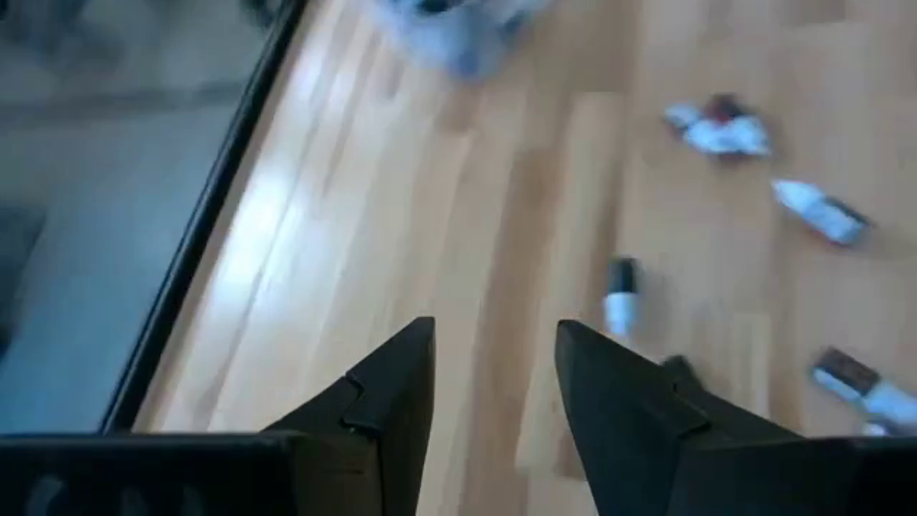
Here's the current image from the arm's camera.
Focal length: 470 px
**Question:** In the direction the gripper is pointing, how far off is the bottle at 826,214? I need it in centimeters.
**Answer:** 16.3

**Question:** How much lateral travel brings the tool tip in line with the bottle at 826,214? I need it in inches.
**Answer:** 7.9 to the right

